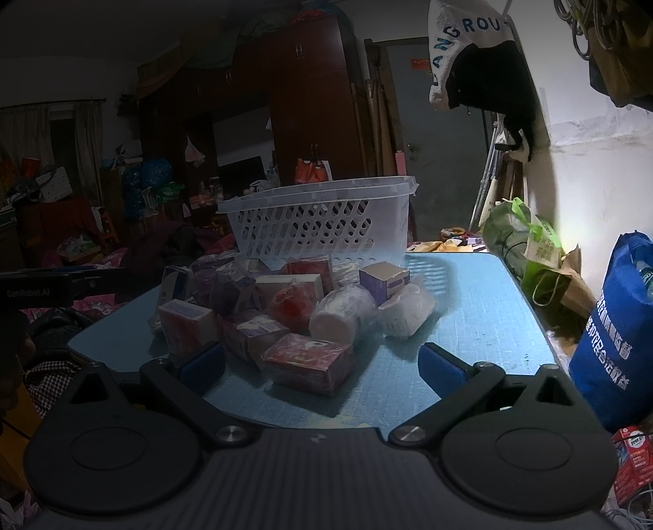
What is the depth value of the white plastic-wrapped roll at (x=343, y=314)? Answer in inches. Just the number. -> 9.6
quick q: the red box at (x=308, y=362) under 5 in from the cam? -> No
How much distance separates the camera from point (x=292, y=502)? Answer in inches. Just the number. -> 1.6
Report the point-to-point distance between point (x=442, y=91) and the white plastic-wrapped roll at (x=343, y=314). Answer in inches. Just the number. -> 46.1
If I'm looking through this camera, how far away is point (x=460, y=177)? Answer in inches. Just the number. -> 95.7
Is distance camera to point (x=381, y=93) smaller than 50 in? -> No
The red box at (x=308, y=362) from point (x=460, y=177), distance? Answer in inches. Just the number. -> 106.2
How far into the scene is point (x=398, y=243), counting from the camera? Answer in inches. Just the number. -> 15.3
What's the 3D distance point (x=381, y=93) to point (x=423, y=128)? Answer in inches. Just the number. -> 21.9
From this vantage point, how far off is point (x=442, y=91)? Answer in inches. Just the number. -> 39.5
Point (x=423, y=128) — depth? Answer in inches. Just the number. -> 94.0
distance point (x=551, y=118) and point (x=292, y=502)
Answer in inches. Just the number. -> 51.4
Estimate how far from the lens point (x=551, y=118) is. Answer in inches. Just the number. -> 31.2
